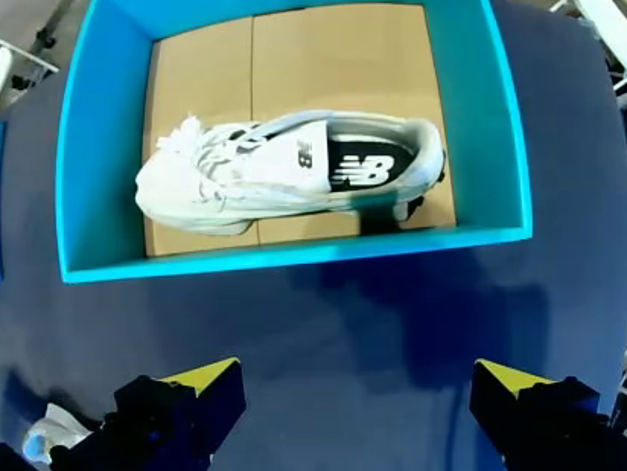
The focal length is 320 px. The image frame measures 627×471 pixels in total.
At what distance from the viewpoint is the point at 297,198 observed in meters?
0.226

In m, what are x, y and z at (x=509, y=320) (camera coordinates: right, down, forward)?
(0.229, 0.101, 0.318)

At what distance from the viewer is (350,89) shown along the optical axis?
0.323m

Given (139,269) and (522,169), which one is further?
(139,269)

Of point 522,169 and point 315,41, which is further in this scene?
point 315,41

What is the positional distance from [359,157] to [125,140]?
26.3 cm

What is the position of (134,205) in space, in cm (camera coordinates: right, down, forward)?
(-21.1, -3.7, 33.3)

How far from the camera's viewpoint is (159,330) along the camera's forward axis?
35.3 cm

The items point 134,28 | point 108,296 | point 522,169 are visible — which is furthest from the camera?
point 108,296

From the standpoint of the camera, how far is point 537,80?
0.307m

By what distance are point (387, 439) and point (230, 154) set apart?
36.4 cm

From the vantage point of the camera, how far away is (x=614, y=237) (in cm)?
30.1

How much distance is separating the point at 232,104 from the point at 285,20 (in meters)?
0.124

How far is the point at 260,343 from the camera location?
34.2cm

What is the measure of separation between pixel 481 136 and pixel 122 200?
0.362m

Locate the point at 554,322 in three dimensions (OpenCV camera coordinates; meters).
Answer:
(0.304, 0.110, 0.313)

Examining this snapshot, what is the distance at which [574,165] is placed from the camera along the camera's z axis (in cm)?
30.6

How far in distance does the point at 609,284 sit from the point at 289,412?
0.470 meters

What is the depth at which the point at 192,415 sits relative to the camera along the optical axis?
0.238 ft

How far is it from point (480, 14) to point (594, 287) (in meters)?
0.373

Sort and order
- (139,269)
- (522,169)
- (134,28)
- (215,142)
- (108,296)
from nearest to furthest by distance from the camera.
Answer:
(522,169) < (139,269) < (215,142) < (134,28) < (108,296)

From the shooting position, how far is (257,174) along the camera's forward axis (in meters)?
0.235

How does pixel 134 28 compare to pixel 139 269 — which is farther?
pixel 134 28
